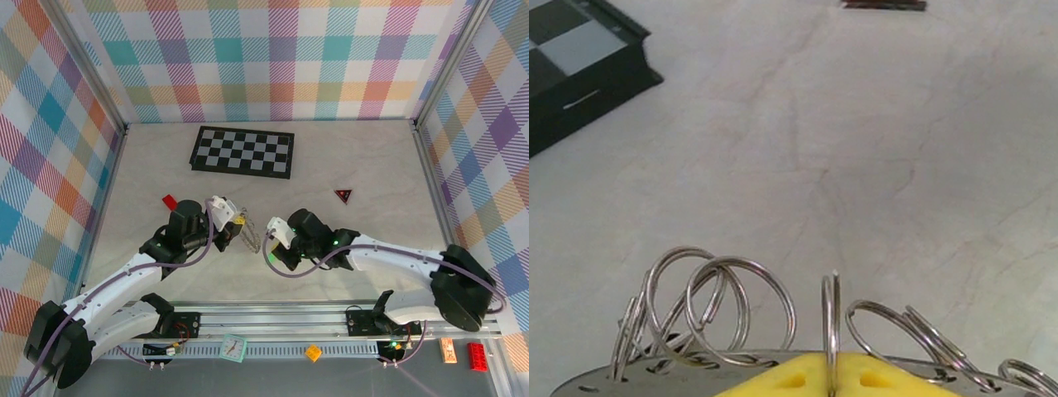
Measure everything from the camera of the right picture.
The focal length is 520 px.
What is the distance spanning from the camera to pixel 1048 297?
0.268m

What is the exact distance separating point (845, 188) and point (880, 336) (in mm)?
94

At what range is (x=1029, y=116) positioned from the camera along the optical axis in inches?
13.64

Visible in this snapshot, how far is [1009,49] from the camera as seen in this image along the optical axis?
15.26 inches

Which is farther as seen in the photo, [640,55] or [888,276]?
[640,55]

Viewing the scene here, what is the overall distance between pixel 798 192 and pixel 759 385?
0.238 m

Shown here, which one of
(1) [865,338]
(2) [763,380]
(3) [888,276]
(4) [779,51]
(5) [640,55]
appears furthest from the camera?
(4) [779,51]

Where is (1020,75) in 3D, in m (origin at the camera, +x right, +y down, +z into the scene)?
(0.167, -0.090, 0.371)

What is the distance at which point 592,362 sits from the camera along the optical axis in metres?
0.259

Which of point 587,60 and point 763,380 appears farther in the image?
point 587,60

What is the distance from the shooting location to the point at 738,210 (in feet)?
1.012

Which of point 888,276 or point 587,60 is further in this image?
point 587,60

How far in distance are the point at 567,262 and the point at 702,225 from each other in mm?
74

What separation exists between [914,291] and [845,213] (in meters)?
0.060

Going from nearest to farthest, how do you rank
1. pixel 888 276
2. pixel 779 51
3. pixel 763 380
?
pixel 763 380, pixel 888 276, pixel 779 51

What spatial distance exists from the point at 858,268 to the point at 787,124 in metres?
0.115

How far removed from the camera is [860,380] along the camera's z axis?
0.081 metres

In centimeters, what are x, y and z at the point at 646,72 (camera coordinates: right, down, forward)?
(-10.0, -8.6, 36.1)

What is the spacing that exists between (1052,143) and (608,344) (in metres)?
0.291

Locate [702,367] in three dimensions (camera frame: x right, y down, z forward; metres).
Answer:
(-0.018, 0.034, 0.108)

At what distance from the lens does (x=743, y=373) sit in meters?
0.107

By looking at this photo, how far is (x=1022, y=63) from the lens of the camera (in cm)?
37.9

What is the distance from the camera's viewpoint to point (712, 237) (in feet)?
0.978
